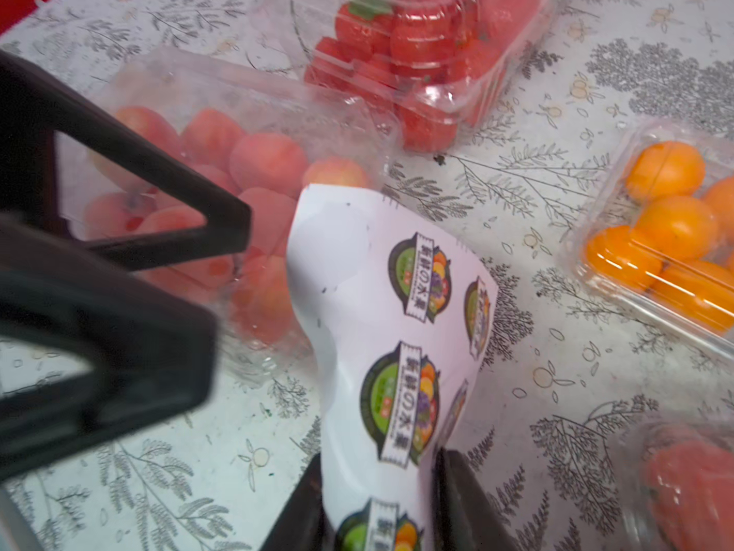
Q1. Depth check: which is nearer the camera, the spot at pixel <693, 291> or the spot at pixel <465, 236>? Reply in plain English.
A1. The spot at pixel <693, 291> is in front.

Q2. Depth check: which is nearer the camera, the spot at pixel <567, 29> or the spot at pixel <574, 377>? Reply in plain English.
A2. The spot at pixel <574, 377> is in front.

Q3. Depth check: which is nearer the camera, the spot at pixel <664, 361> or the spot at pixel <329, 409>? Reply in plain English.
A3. The spot at pixel <329, 409> is in front.

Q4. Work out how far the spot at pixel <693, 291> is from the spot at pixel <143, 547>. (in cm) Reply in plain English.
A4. My estimate is 27.4 centimeters.

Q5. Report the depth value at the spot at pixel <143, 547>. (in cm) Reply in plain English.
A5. Looks like 16.9 centimeters.

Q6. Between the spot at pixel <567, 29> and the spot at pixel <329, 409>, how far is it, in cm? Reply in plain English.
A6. 32.1 centimeters

